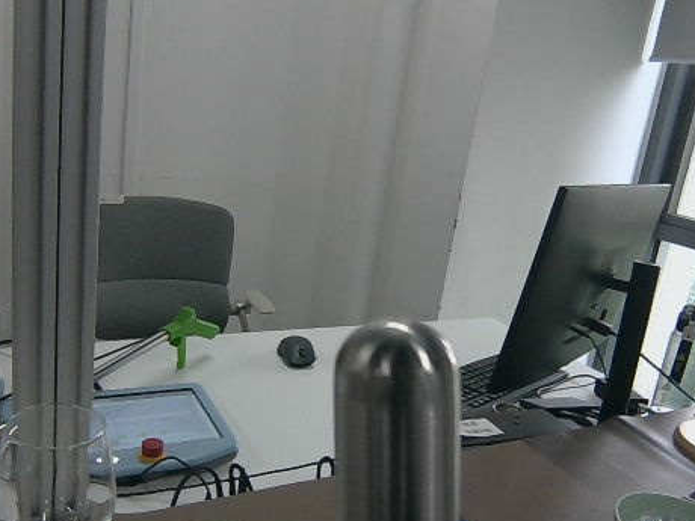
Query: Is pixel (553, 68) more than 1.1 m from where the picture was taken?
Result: yes
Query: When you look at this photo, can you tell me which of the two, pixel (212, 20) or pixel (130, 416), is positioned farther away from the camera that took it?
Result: pixel (212, 20)
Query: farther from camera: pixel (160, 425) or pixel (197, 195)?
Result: pixel (197, 195)
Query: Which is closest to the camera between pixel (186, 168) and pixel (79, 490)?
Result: pixel (79, 490)
